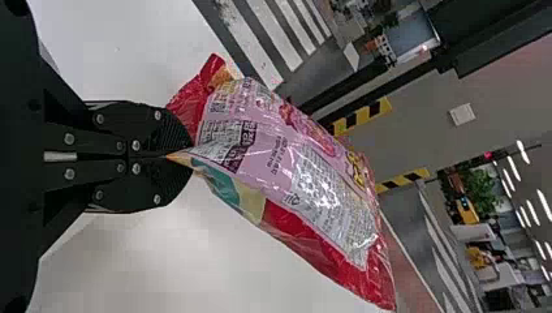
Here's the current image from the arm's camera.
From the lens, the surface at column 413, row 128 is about 2.065 metres away.
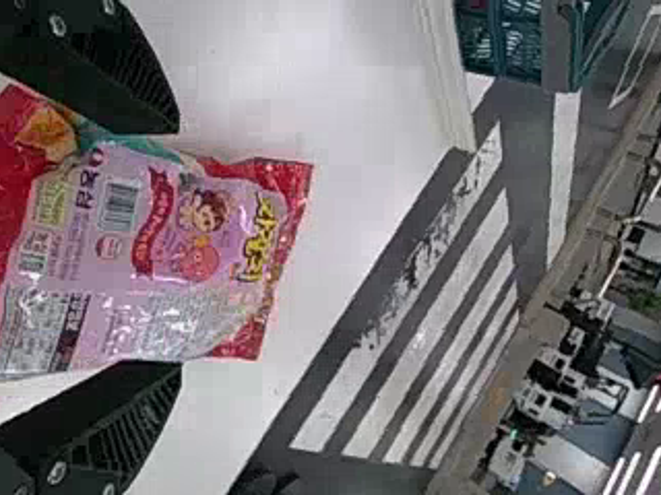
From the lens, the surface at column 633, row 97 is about 5.978 metres away.
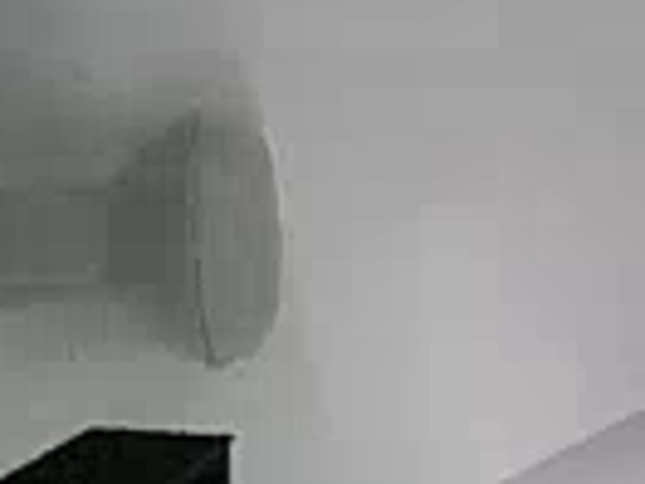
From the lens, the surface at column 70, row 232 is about 0.328 metres away.
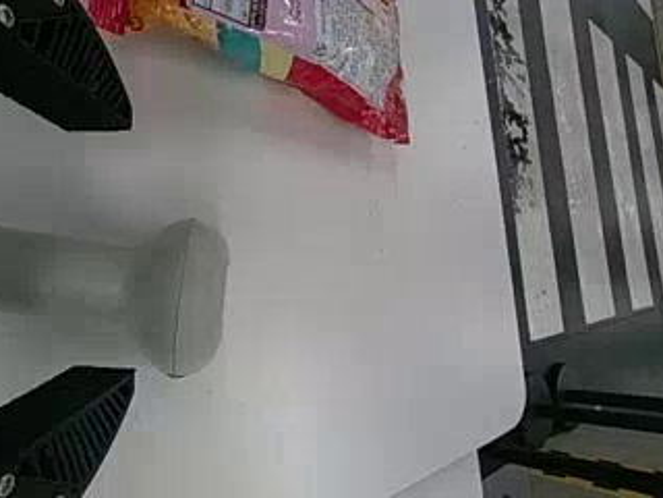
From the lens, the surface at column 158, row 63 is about 0.248 metres away.
